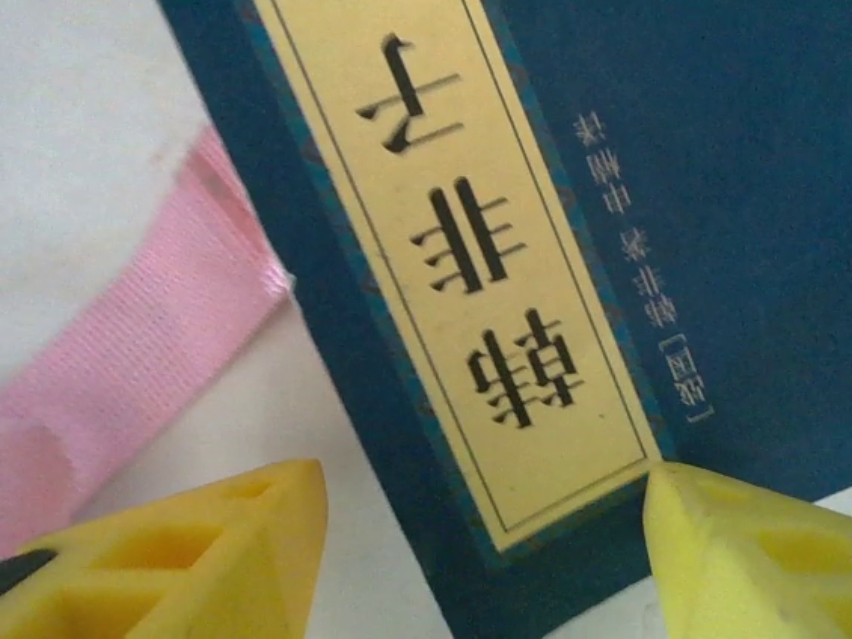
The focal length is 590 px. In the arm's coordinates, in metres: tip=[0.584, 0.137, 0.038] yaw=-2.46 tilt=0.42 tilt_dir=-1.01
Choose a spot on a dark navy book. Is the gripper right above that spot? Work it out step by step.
Dark navy book: at (756, 143)
Where the gripper would land: (487, 489)
Error right in the picture ~ 0.042 m
Error up in the picture ~ 0.055 m
Picture right, in the arm's axes = (cos(yaw), sin(yaw)) = (cos(-2.46), sin(-2.46)) = (-0.777, -0.630)
Picture up, in the arm's axes = (-sin(yaw), cos(yaw)) = (0.630, -0.777)
Move = error right * picture right + error up * picture up = 0.042 * (-0.777, -0.630) + 0.055 * (0.630, -0.777) = (0.002, -0.069) m
New position = tip + move = (0.584, 0.137) + (0.002, -0.069) = (0.586, 0.068) m
Distance to move = sqrt(0.002**2 + (-0.069)**2) = 0.069 m
Lined up (within 0.02 m)? 0.069 >= 0.02, so no
